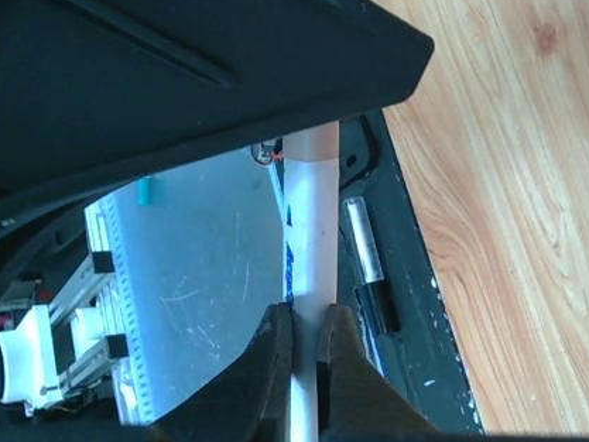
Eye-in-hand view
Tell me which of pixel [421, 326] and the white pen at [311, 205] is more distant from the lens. It would be pixel [421, 326].
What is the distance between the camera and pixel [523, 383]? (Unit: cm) Looks like 30.3cm.
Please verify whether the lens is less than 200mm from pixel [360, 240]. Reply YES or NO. NO.
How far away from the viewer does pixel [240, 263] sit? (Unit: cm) 52.8cm.
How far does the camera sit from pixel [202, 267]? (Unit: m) Somewhere near 0.590m.
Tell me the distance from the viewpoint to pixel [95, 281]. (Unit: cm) Maybe 81.5cm.
